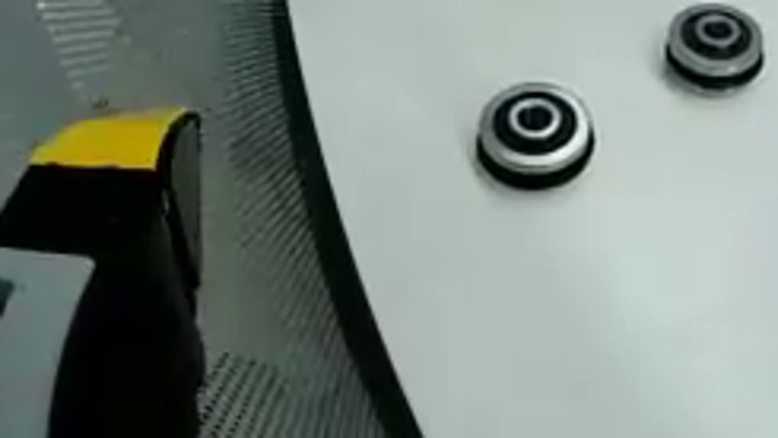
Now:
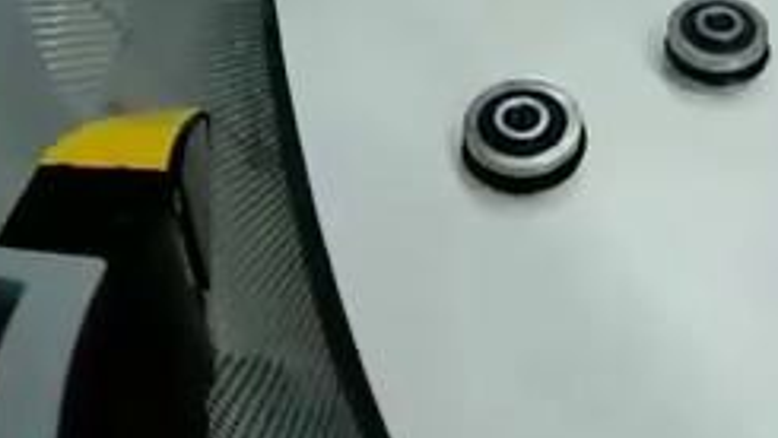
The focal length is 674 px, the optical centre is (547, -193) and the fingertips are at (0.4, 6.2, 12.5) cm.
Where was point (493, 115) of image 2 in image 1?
[508, 116]
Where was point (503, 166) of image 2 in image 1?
[517, 164]
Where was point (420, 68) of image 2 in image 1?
[426, 69]
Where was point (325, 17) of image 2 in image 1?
[336, 20]
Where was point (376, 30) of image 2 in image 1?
[387, 32]
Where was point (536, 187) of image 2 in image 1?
[548, 183]
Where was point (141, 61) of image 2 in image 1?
[151, 60]
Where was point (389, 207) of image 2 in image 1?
[411, 201]
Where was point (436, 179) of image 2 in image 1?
[454, 175]
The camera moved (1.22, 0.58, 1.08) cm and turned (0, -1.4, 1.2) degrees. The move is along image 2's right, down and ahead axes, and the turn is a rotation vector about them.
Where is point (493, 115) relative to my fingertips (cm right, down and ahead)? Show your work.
In image 1: (508, 116)
Lens distortion: large, but it has little effect on this depth
Corrected for the turn = (508, 116) rotated by (0, 1.4, -1.2) degrees = (531, 116)
Shift in x = 531 − 493 = 38 px
Pixels from centre = 531 − 547 = -16 px
Depth = (focal length × move right − pixels from centre × move ahead) ÷ shift = (674 × 1.22 − (-16) × 1.08) ÷ 38 = (822.28 − (-17.28)) ÷ 38 = 839.56 ÷ 38 = 22.1 cm
Right of the camera ≈ -1.9 cm
Down from the camera ≈ 10.9 cm
From the fingertips = (right, down, depth) − fingertips = (-1.9, 10.9, 22.1) − (0.4, 6.2, 12.5) = (-2.3, 4.7, 9.6) cm
Would closing now pinch that exact spot? no
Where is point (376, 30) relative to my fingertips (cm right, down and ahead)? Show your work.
In image 1: (387, 32)
Lens distortion: large, but it has little effect on this depth
Corrected for the turn = (387, 32) rotated by (0, 1.4, -1.2) degrees = (409, 34)
Shift in x = 409 − 376 = 33 px
Pixels from centre = 409 − 547 = -138 px
Depth = (focal length × move right − pixels from centre × move ahead) ÷ shift = (674 × 1.22 − (-138) × 1.08) ÷ 33 = (822.28 − (-149.04)) ÷ 33 = 971.32 ÷ 33 = 29.4 cm
Right of the camera ≈ -8.0 cm
Down from the camera ≈ 10.3 cm
From the fingertips = (right, down, depth) − fingertips = (-8.0, 10.3, 29.4) − (0.4, 6.2, 12.5) = (-8.4, 4.1, 16.9) cm
Would closing now pinch that exact spot? no
